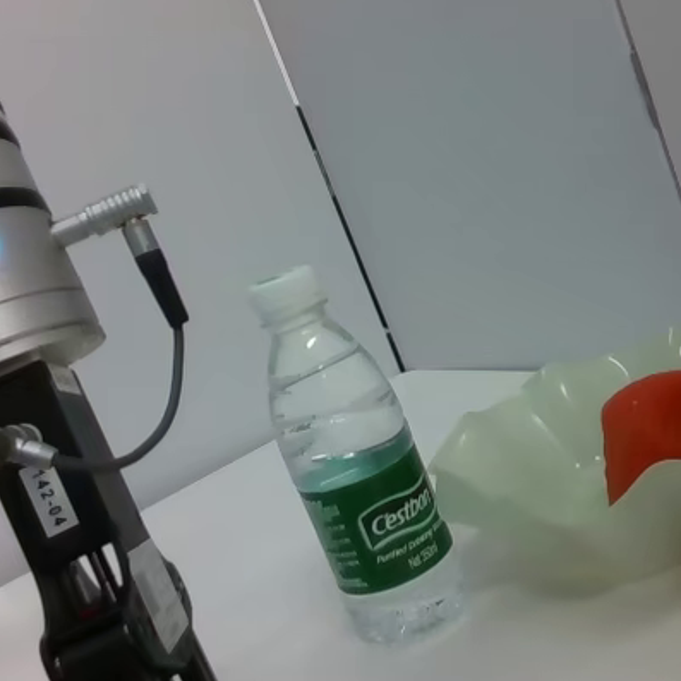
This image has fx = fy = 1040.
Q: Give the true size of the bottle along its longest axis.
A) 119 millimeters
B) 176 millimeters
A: B) 176 millimeters
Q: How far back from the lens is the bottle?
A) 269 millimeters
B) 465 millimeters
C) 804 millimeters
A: B) 465 millimeters
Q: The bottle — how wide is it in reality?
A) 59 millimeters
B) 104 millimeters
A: A) 59 millimeters
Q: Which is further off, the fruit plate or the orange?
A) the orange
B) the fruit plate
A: B) the fruit plate
